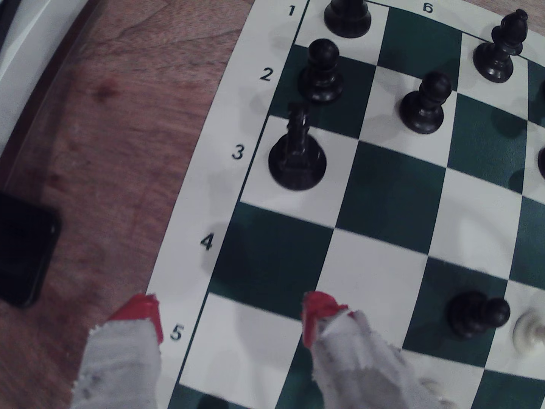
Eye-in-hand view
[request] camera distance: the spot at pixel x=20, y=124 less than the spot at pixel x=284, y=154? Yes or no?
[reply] no
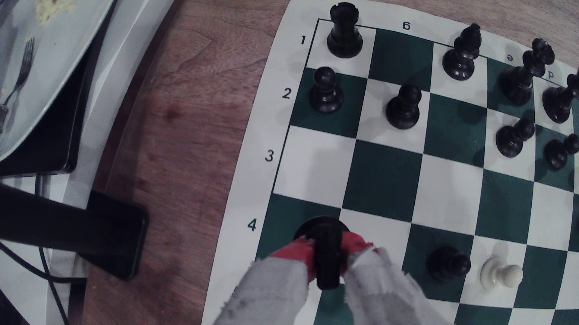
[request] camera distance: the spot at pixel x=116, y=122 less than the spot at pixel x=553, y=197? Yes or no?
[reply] no
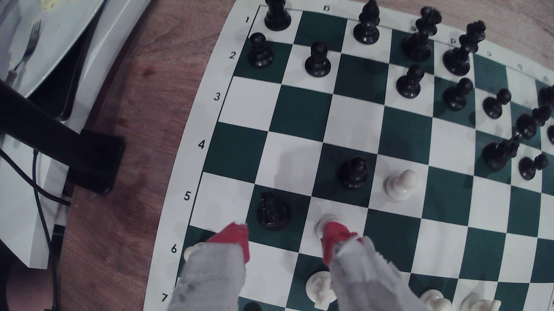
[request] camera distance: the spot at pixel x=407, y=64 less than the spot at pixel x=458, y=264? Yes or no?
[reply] no
